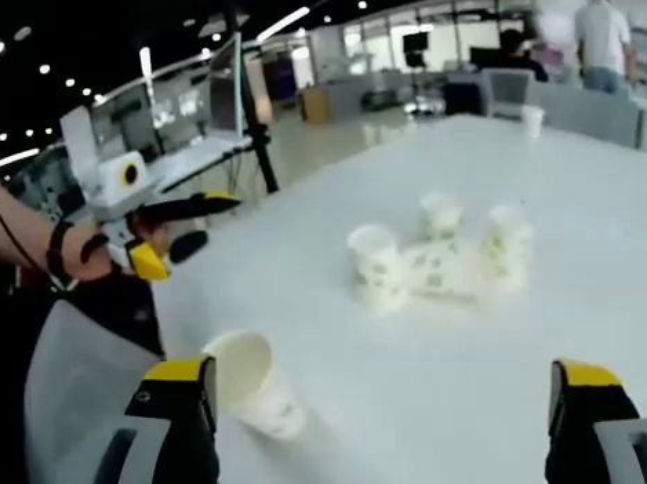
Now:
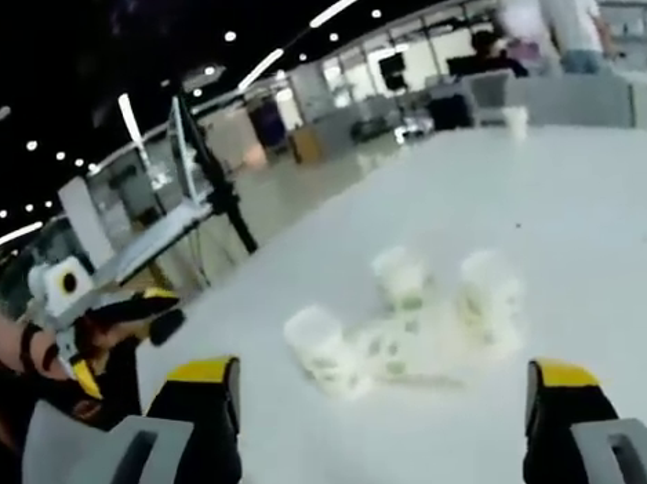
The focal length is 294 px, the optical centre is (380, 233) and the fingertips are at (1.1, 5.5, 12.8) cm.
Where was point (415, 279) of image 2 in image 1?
[454, 217]
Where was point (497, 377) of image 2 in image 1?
[506, 306]
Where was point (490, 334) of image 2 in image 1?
[504, 268]
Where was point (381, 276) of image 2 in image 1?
[428, 210]
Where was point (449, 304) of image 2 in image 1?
[478, 239]
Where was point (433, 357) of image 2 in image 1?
[466, 276]
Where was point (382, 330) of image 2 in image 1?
[426, 249]
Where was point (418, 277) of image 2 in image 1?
[456, 216]
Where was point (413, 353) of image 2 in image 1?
[451, 268]
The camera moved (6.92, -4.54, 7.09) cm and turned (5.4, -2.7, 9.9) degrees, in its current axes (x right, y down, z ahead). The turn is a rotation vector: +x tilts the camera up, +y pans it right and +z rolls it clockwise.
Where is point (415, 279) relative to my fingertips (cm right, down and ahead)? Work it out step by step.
Same point in image 1: (454, 217)
Lens distortion: small
Without the rotation = (454, 217) rotated by (-5.4, 2.7, -9.9) degrees = (467, 231)
Parallax in x = 467 - 415 = 52 px
Pixels from centre = 467 - 380 = 87 px
Depth = (focal length * move right - pixels from centre * move ahead) / parallax = (294 * 6.92 - 87 * 7.09) / 52 = (2034.48 - 616.83) / 52 = 1417.65 / 52 = 27.3 cm
Right of the camera = (x - centre x) * depth / focal length = (415 - 380) * 27.3 / 294 = 3.2 cm
Down from the camera = (y - centre y) * depth / focal length = (279 - 233) * 27.3 / 294 = 4.3 cm
From the fingertips = (right, down, depth) - fingertips = (3.2, 4.3, 27.3) - (1.1, 5.5, 12.8) = (2.1, -1.2, 14.5) cm
Is that point where the fingertips would close? no
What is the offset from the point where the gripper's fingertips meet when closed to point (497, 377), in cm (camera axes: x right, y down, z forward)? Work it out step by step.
Same point in image 1: (506, 306)
Lens distortion: too large to triangulate
Depth by eye ≈ 21.9 cm
Right of the camera ≈ 10.1 cm
Down from the camera ≈ 12.5 cm
From the fingertips = (right, down, depth) - fingertips = (10.1, 12.5, 21.9) - (1.1, 5.5, 12.8) = (9.0, 7.0, 9.1) cm
Is that point where the fingertips would close? no
